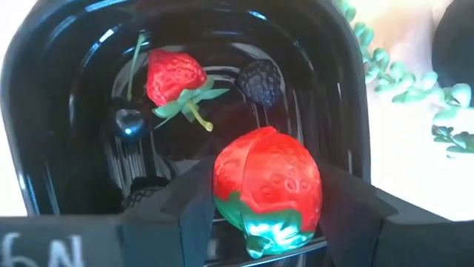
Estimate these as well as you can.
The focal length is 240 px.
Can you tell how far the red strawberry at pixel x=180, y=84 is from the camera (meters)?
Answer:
0.122
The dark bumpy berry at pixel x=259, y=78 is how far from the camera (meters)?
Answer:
0.135
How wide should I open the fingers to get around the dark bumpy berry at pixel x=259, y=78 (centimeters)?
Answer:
2.6
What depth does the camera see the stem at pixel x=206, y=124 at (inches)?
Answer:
5.4
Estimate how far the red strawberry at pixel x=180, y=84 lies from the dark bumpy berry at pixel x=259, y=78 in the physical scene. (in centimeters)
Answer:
4.3
